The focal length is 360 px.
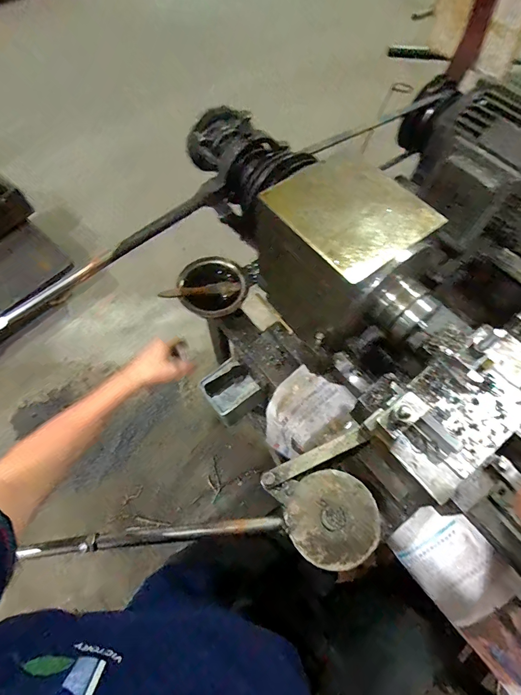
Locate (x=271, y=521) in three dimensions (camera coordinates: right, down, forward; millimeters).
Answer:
(12, 196, 411)

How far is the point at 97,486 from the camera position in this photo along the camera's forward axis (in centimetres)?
124.1

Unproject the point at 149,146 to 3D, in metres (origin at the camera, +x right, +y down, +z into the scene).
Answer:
(-0.162, -0.293, 0.531)

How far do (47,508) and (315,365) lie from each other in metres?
1.114

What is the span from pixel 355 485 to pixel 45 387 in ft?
4.675

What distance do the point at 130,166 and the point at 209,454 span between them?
3.325ft

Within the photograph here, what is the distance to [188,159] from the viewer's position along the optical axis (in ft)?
2.016

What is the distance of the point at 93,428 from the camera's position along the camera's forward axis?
1.268 metres

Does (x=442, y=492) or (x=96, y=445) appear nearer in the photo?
(x=442, y=492)

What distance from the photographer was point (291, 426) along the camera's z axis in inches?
25.61

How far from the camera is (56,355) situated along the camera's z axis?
147.2cm

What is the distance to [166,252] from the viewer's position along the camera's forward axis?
5.118 feet

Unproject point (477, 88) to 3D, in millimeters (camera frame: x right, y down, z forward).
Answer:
(352, -419, 588)

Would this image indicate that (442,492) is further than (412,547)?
No

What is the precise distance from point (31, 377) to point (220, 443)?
812mm

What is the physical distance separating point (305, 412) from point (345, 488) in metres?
0.219

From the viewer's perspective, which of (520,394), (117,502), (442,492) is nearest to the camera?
(442,492)

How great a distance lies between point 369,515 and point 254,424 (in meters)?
0.937

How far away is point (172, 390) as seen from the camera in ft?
4.498

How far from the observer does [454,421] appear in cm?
42.0

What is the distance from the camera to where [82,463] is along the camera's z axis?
125.5cm

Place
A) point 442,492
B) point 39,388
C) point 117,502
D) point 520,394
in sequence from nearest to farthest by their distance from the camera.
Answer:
1. point 442,492
2. point 520,394
3. point 117,502
4. point 39,388

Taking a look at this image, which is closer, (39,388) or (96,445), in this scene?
(96,445)
